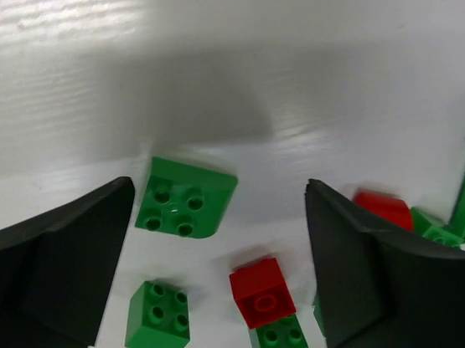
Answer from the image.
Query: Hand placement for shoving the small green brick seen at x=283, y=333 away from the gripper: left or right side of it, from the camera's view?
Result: left
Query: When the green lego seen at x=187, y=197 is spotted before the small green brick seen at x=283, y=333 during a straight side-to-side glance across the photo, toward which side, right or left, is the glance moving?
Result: right
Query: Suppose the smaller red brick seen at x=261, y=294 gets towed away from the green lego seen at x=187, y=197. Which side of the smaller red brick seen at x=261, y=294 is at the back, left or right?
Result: left
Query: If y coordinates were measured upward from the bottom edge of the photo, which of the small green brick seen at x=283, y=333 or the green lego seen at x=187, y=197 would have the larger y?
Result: the green lego
